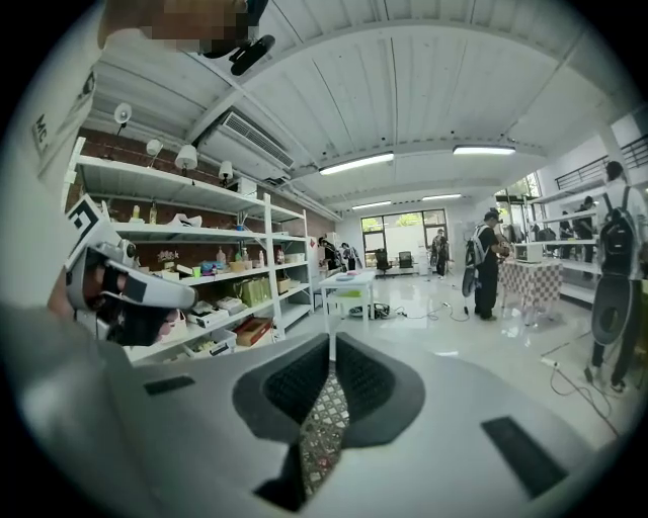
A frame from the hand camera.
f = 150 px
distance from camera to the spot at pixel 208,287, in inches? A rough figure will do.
64 inches
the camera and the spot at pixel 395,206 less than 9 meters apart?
Yep
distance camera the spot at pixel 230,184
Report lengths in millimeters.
1667 millimeters
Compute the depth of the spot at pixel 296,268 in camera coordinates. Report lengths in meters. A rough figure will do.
3.02 meters
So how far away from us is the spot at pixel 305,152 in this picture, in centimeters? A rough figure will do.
210 centimeters
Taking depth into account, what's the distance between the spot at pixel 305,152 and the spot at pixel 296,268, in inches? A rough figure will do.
83 inches
